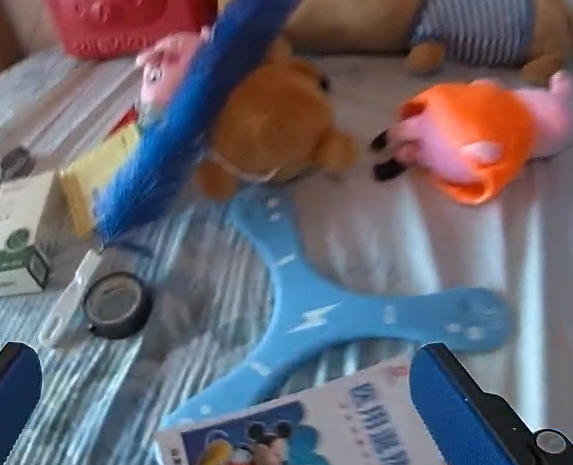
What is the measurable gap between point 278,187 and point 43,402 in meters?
0.274

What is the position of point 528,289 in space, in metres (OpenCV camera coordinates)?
(0.188, 0.045, 0.308)

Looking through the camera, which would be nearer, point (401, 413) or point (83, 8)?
point (401, 413)

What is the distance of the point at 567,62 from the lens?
0.483 m

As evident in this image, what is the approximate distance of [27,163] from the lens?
483mm

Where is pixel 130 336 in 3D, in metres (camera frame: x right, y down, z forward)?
(-0.118, 0.082, 0.323)

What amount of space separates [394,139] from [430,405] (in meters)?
0.337

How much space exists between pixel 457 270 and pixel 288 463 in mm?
194

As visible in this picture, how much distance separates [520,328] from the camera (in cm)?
28.8

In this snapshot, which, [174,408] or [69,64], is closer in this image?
[174,408]

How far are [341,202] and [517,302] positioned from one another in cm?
17.5

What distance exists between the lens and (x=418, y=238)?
0.357 metres

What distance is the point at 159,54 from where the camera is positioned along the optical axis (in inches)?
19.29

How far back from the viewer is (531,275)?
317mm

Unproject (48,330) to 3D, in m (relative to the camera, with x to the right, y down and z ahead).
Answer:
(-0.193, 0.083, 0.325)

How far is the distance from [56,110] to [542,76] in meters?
0.681

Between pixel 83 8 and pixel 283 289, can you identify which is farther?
pixel 83 8

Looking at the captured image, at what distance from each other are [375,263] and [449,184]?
10.8 cm

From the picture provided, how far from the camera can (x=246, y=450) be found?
0.233m

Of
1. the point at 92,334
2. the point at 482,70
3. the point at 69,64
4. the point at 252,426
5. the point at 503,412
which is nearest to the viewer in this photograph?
the point at 503,412

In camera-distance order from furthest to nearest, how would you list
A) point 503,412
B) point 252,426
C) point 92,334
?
point 92,334
point 252,426
point 503,412

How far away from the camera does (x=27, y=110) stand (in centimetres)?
58.9

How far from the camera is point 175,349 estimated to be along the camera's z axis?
1.027 feet
